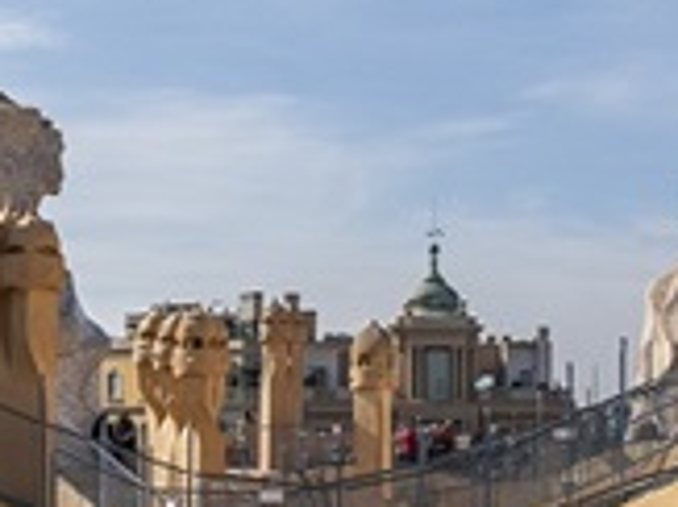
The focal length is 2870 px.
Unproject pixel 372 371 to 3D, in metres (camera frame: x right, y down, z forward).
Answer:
(0.36, 1.30, 31.52)

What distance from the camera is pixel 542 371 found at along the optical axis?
55.0 m

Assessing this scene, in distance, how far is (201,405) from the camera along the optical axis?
27.1m

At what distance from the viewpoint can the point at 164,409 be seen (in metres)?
27.7

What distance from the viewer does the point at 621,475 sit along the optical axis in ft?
63.3

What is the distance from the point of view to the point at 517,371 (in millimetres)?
56668

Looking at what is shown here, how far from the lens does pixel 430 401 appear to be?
5168 centimetres

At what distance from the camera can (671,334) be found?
42521 millimetres

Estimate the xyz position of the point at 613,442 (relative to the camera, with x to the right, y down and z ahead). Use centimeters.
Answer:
(185, 127, 1941)

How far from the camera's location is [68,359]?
3426 cm

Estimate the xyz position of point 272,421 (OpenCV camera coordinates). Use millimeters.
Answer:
(-757, 1909, 32654)

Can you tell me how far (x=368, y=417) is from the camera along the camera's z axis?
105ft
